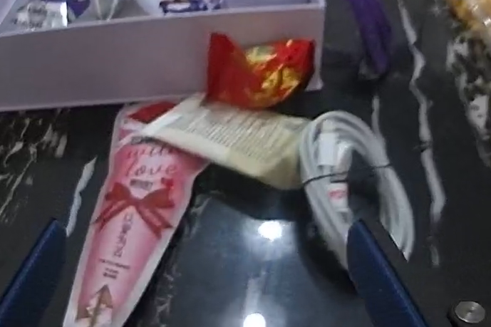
How long is the red candy wrapper at (266, 75), as best you can tell?
A: 54 millimetres B: 26 millimetres
A

What distance separates the red candy wrapper at (266, 75) from the pink pouch at (143, 200)?
A: 150 millimetres B: 50 millimetres C: 261 millimetres D: 87 millimetres
D

Quick check: the red candy wrapper at (266, 75) wider than 80 millimetres?
A: Yes B: No
B

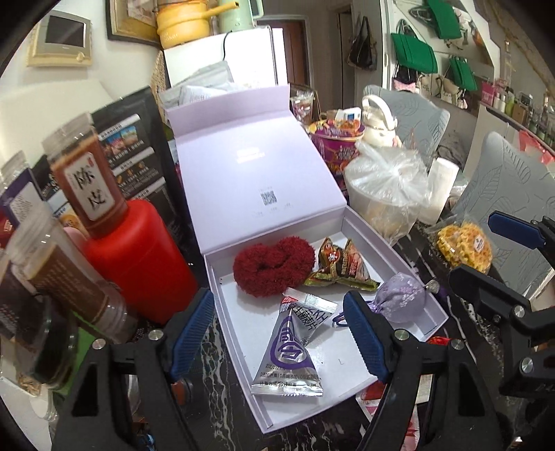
How long is the red fluffy scrunchie at (264, 270), as best you can tell?
A: 101 millimetres B: 180 millimetres
A

What distance separates the red bottle at (131, 249) from the red fluffy scrunchie at (264, 270)?
A: 151 millimetres B: 228 millimetres C: 100 millimetres D: 343 millimetres
A

Quick check: the red fluffy scrunchie at (264, 270) wider than 140 millimetres?
A: No B: Yes
A

